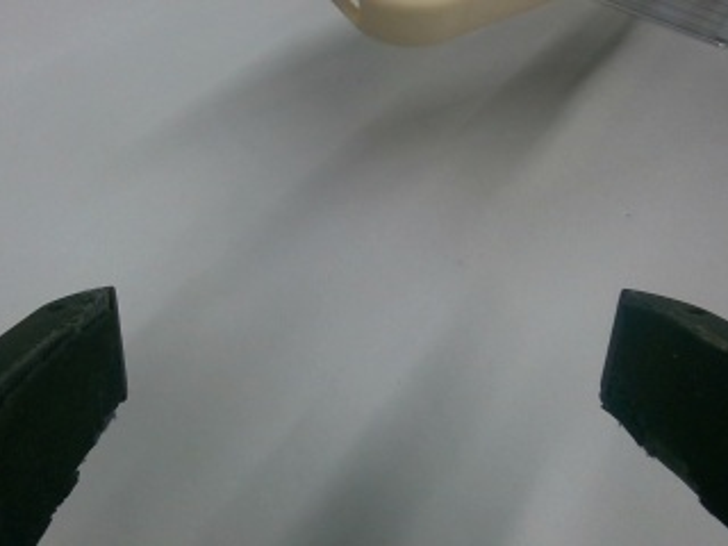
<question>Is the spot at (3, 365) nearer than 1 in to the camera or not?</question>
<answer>Nope.</answer>
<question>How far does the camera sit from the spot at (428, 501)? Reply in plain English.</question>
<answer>The spot at (428, 501) sits about 5.6 in away.</answer>
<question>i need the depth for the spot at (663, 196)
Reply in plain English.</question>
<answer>That's 8.3 in.</answer>
